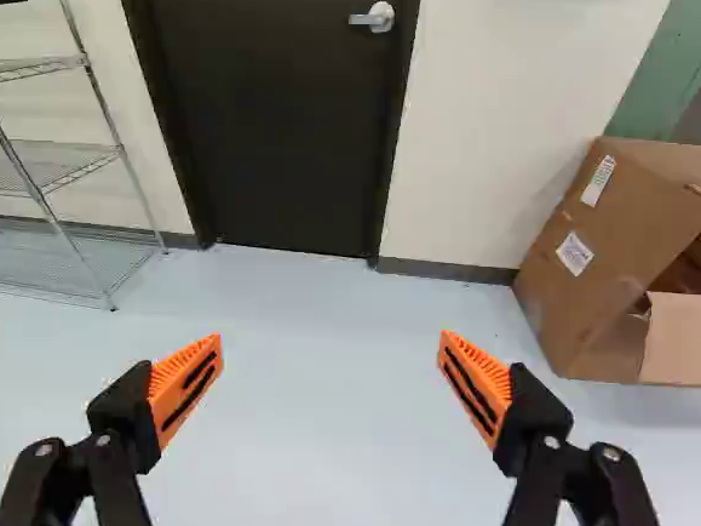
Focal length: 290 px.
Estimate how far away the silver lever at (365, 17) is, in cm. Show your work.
Physical size ≈ 14.2 cm
Opposite edges: (349, 17), (394, 17)
Size in pixels = 394 − 349 = 45 px
Depth = focal length × physical size ÷ size in pixels = 290 × 14.2 ÷ 45 = 91.5 cm
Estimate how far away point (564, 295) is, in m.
1.002
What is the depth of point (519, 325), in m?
1.197
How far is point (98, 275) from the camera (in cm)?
139.8
